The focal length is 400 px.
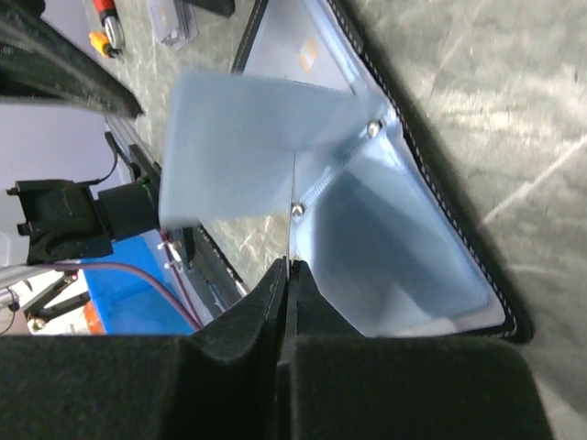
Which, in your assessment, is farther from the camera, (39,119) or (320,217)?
(39,119)

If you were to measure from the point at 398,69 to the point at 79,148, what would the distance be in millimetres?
708

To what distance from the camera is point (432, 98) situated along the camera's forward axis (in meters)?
0.115

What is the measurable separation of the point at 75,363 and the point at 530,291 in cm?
11.2

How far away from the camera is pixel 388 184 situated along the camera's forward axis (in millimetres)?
134

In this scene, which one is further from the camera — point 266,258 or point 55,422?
point 266,258

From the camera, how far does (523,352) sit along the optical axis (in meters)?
0.116

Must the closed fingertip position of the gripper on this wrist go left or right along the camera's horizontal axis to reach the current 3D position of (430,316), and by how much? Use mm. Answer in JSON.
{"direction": "right", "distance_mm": 48}

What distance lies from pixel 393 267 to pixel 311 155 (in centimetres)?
5.2

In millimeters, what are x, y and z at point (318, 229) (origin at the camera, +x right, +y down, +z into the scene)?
(12, 4, 185)

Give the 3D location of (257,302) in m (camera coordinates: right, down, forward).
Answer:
(-0.009, 0.020, 0.100)

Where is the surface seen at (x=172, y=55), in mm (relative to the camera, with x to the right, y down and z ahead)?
(-91, -124, 301)

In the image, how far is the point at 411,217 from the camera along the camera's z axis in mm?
130

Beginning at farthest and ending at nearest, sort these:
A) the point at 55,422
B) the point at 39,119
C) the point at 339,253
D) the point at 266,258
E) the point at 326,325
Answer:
1. the point at 39,119
2. the point at 266,258
3. the point at 339,253
4. the point at 326,325
5. the point at 55,422

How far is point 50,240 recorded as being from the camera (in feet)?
1.328

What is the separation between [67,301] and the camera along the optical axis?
1.367 m

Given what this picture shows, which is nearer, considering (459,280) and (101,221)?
(459,280)

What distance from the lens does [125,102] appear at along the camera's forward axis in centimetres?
14.3

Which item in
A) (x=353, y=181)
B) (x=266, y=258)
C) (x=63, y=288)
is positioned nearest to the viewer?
(x=353, y=181)

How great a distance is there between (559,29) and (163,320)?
1.986 ft

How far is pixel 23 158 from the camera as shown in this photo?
650 millimetres

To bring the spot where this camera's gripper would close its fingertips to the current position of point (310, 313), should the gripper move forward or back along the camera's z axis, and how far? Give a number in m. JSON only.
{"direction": "back", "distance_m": 0.059}

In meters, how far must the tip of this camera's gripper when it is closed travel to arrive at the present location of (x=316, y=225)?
0.040

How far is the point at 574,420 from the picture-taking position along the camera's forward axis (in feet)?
0.356

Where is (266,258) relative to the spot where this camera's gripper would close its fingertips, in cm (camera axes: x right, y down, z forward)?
(-1.7, 0.8, 12.1)

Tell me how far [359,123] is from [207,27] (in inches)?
5.80

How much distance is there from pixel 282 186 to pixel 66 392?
14.0 cm
